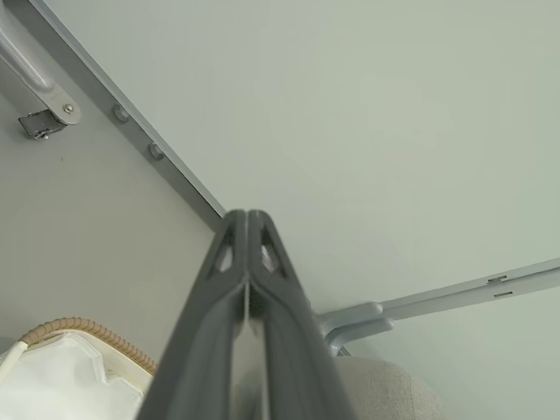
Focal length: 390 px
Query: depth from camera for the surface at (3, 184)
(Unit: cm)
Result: 49.6 centimeters
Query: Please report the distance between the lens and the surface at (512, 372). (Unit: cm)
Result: 106.2 centimeters
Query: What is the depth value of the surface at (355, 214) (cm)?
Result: 77.7 centimeters
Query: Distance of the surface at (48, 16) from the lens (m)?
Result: 0.573 meters
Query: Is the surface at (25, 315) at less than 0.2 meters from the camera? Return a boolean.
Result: false
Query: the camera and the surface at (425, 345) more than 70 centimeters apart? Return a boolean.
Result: true
